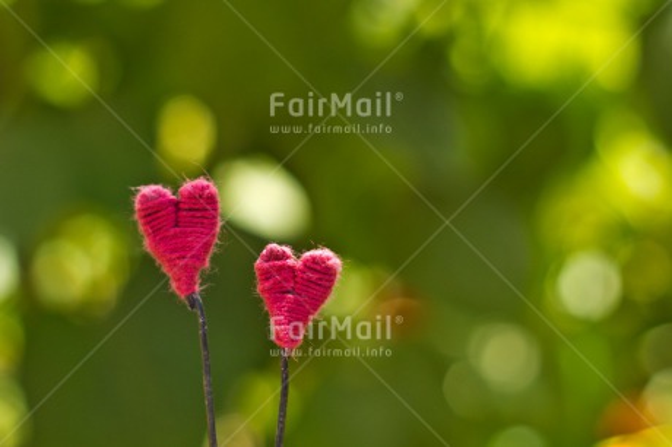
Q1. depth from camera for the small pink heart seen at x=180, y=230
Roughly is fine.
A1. Around 28 centimeters.

